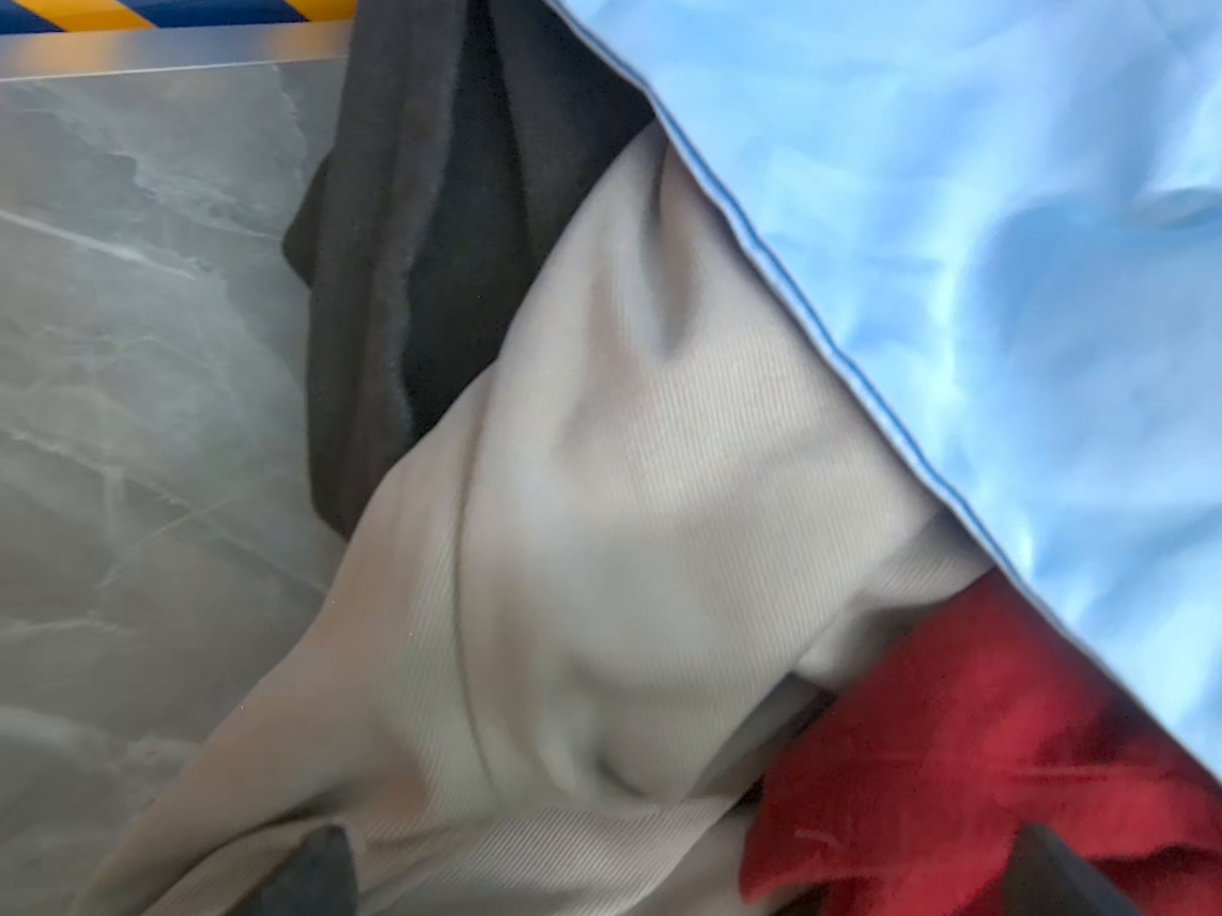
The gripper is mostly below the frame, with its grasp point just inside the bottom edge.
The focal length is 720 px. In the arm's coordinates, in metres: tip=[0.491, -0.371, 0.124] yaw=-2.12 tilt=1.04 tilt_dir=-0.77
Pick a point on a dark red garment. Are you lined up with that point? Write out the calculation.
Dark red garment: pixel (983, 739)
Going straight down, the gripper lands at: (557, 891)
Gap right in the picture ≈ 0.058 m
Gap up in the picture ≈ 0.019 m
Picture right, in the arm's axes = (cos(yaw), sin(yaw)) = (cos(-2.12), sin(-2.12)) = (-0.522, -0.853)
Picture up, in the arm's axes = (-sin(yaw), cos(yaw)) = (0.853, -0.522)
Move = gap right * picture right + gap up * picture up = 0.058 * (-0.522, -0.853) + 0.019 * (0.853, -0.522) = (-0.014, -0.059) m
Target = tip + move = (0.491, -0.371) + (-0.014, -0.059) = (0.477, -0.430) m
Distance to move = sqrt((-0.014)^2 + (-0.059)^2) = 0.061 m
Lined up (within 0.02 m)? 0.061 >= 0.02, so no
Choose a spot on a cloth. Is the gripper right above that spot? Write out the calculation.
Cloth: pixel (1025, 71)
Going straight down, the gripper lands at: (557, 891)
Gap right in the picture ≈ 0.065 m
Gap up in the picture ≈ 0.139 m
Picture right, in the arm's axes = (cos(yaw), sin(yaw)) = (cos(-2.12), sin(-2.12)) = (-0.522, -0.853)
Picture up, in the arm's axes = (-sin(yaw), cos(yaw)) = (0.853, -0.522)
Move = gap right * picture right + gap up * picture up = 0.065 * (-0.522, -0.853) + 0.139 * (0.853, -0.522) = (0.085, -0.128) m
Target = tip + move = (0.491, -0.371) + (0.085, -0.128) = (0.576, -0.499) m
Distance to move = sqrt(0.085^2 + (-0.128)^2) = 0.154 m
Lined up (within 0.02 m)? 0.154 >= 0.02, so no
